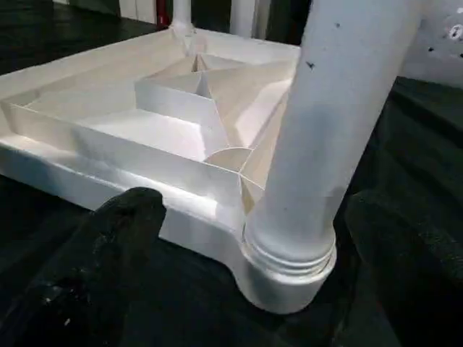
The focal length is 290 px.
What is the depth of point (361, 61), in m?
0.095
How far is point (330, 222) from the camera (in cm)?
14.3
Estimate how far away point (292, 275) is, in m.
0.147
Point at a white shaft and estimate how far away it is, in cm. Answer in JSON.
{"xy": [356, 41], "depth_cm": 9.2}
